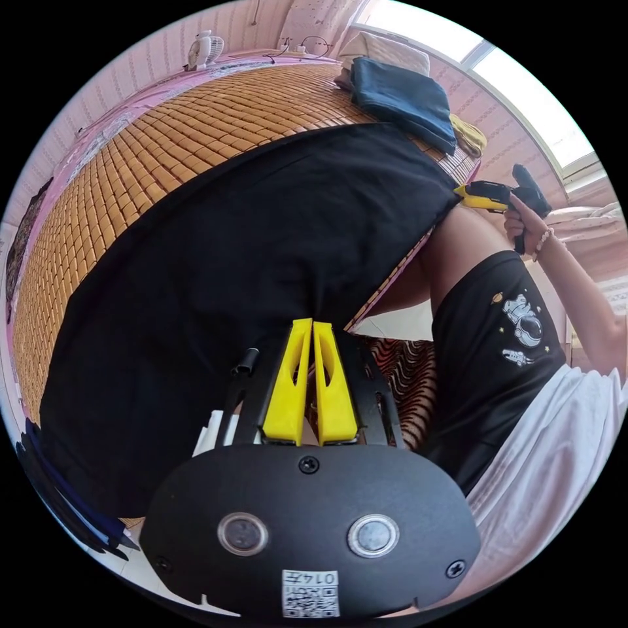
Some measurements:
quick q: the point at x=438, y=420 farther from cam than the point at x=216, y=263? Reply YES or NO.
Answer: YES
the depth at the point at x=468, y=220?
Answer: Around 0.24 m
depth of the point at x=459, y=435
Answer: Around 0.15 m
